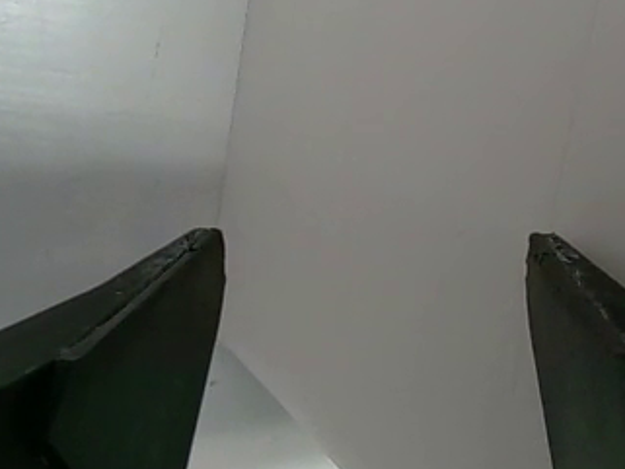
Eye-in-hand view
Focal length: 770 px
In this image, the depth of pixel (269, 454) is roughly 13.3 inches.
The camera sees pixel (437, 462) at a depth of 6.7 inches.
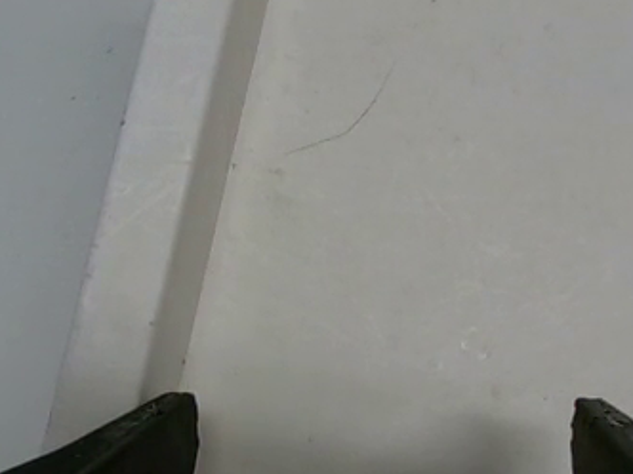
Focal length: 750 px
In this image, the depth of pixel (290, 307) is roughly 6.9 inches.
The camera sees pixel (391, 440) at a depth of 6.7 inches.
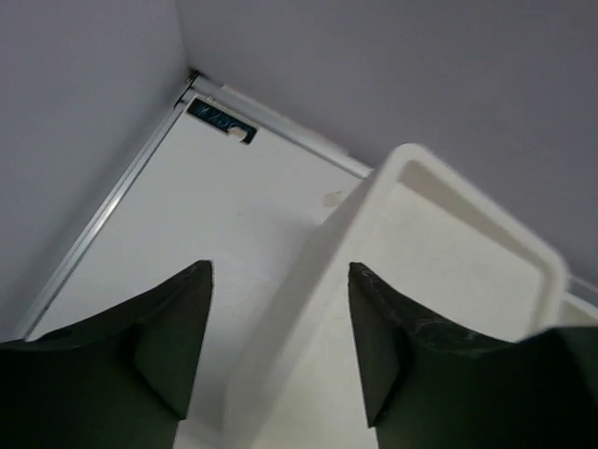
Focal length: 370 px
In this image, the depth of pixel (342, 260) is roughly 10.2 inches.
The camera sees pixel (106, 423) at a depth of 2.7 inches.
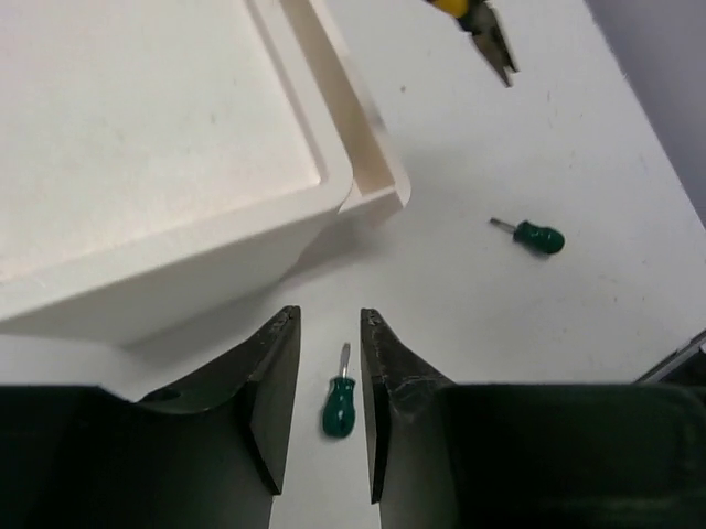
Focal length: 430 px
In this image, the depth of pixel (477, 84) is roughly 23.3 inches.
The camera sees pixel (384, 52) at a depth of 22.0 inches.
